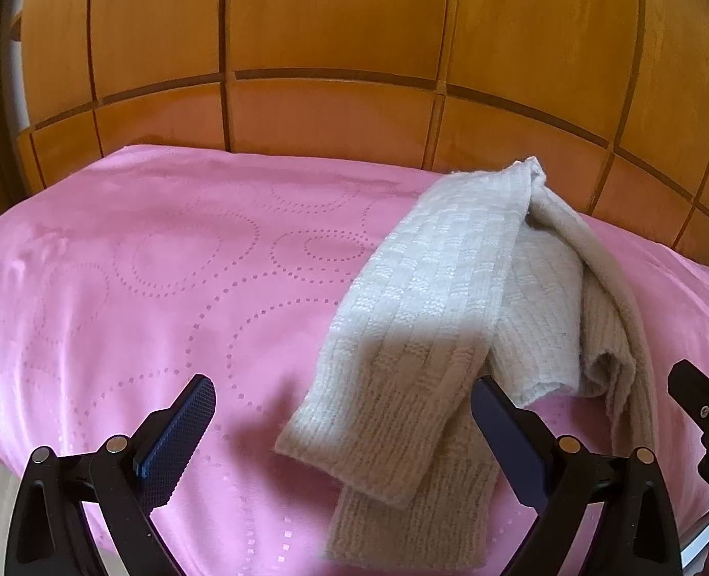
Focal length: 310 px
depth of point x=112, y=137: 40.7 cm
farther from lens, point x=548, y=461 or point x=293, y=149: point x=293, y=149
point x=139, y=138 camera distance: 41.4 cm
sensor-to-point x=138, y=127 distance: 40.4 cm
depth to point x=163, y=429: 6.8 cm
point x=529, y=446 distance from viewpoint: 6.7 cm
